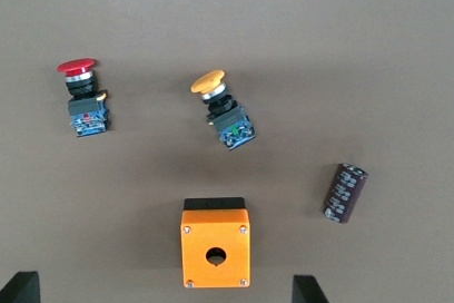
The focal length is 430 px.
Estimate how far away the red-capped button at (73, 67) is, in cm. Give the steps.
Actual size ≈ 3.7 cm
Opposite edges: (59, 71), (94, 62)
Size in the image = √((94 - 59)² + (71 - 62)²) = 36 px
Distance from the camera = focal length × actual size / size in the image = 430 × 3.7 / 36 = 44.2 cm
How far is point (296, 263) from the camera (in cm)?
53.0
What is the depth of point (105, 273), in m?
0.540
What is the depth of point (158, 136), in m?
0.487
